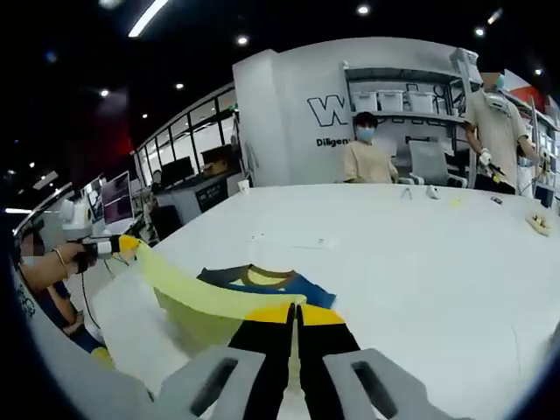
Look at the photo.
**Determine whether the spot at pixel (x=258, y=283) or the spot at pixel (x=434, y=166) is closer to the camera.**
The spot at pixel (x=258, y=283) is closer.

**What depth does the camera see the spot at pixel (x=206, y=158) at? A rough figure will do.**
Depth: 371 centimeters.

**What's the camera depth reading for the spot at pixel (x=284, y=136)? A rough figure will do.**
Estimated at 251 centimeters.

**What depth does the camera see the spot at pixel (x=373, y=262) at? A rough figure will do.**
Roughly 40 centimeters.

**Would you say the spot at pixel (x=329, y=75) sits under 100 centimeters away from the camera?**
no

